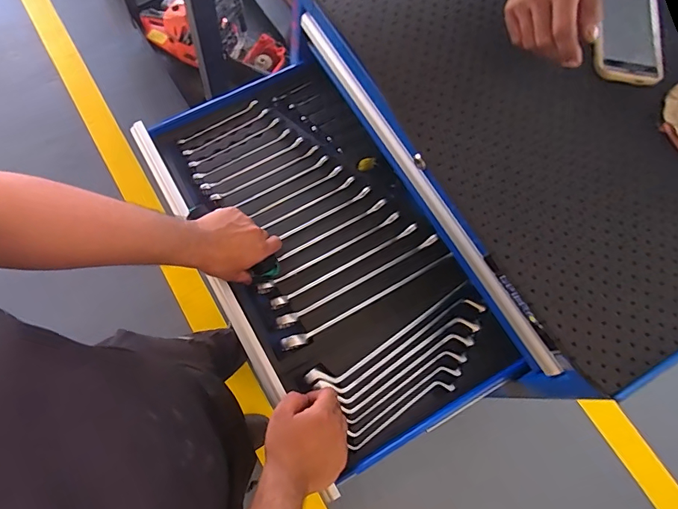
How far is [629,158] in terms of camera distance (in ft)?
1.94

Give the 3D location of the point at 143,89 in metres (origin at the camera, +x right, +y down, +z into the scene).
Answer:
(-0.805, -0.674, 1.708)

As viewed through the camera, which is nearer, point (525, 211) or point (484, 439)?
point (525, 211)

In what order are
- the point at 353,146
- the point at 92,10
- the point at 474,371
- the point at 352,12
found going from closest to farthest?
the point at 352,12 → the point at 474,371 → the point at 353,146 → the point at 92,10

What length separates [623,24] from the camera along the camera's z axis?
0.63 meters

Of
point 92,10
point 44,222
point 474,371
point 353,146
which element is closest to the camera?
point 44,222

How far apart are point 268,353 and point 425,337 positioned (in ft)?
0.74

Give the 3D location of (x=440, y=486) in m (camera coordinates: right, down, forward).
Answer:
(0.357, 0.840, 1.612)

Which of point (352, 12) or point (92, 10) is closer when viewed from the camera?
point (352, 12)

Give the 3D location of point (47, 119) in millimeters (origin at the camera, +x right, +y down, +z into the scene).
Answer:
(-1176, -543, 1631)

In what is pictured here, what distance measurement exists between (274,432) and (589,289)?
0.39 metres

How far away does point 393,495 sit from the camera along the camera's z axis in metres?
1.61

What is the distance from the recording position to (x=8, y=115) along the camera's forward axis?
1617 mm

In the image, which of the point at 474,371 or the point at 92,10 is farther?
the point at 92,10

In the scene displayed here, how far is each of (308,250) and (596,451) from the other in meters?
1.43

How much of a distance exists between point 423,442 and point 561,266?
1422 mm

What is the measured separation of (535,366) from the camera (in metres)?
0.63

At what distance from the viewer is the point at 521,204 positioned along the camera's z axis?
0.55 m

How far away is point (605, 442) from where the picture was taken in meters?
1.53

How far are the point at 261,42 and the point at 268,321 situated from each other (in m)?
1.36

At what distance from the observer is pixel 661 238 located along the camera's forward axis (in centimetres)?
55.9

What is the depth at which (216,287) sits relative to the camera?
0.60 m

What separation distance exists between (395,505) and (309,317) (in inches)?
50.61
